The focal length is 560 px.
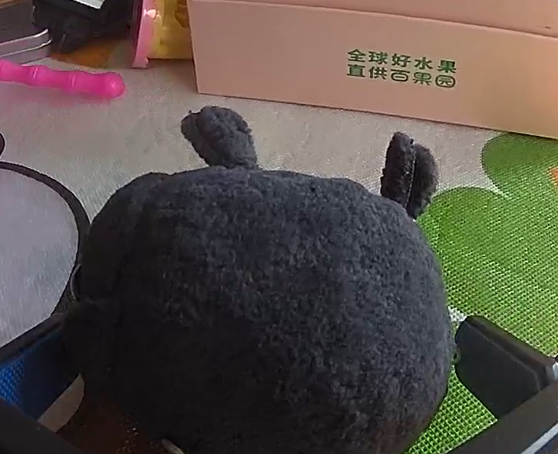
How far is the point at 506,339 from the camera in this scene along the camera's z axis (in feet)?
0.370

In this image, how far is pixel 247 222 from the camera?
10.2 cm

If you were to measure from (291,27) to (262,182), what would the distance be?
0.160m

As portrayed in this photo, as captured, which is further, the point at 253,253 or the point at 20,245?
the point at 20,245

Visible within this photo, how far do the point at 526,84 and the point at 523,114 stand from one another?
15 millimetres

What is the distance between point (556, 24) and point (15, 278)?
0.778ft

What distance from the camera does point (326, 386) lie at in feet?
0.309

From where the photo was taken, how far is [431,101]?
252mm

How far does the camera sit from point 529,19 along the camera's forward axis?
21.4 cm

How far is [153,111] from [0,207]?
0.300ft

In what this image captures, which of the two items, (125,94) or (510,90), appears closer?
(510,90)

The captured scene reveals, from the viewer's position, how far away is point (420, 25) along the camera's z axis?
0.229 metres

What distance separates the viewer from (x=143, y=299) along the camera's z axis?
10.0 cm

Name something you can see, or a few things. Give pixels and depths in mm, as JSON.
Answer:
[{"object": "open pink box", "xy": [412, 41], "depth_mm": 234}, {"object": "black plush toy", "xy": [266, 280], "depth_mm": 98}]

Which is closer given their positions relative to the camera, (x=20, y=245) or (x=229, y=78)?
(x=20, y=245)

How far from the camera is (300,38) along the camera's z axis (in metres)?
0.248

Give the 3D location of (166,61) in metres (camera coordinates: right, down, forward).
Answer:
(-0.064, -0.094, 0.313)

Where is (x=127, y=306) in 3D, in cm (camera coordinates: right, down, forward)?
(-2.7, 1.5, 10.2)
